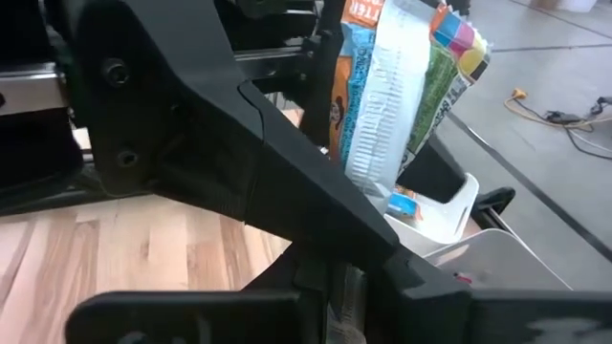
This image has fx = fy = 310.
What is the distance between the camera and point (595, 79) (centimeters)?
310.5
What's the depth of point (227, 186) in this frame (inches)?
3.3
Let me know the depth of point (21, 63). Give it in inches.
2.8
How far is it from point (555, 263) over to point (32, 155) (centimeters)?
195.4
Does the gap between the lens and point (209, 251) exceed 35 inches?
no
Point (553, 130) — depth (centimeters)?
238.6
